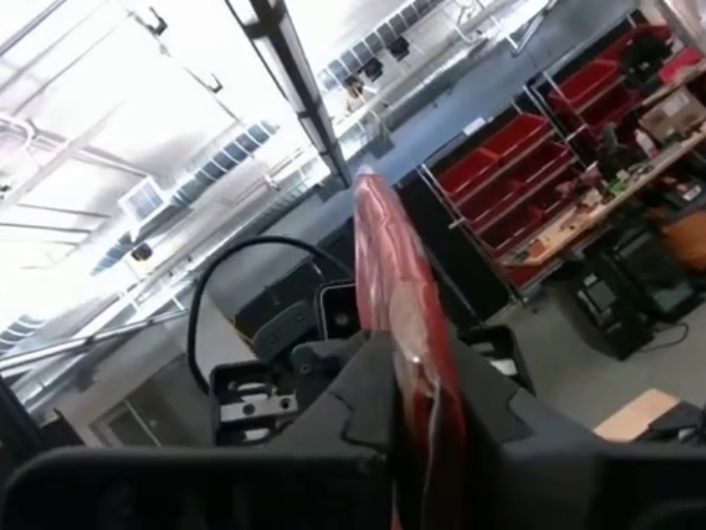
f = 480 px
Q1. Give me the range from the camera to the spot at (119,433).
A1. The spot at (119,433) sits about 485.1cm away.

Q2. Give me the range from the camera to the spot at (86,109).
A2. The spot at (86,109) sits about 298.3cm away.

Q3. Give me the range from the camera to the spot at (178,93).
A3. The spot at (178,93) sits about 340.6cm away.

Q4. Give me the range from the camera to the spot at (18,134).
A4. The spot at (18,134) sits about 280.1cm away.

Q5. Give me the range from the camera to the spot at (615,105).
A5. The spot at (615,105) sits about 397.1cm away.

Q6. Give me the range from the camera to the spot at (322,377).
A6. The spot at (322,377) sits about 25.2cm away.

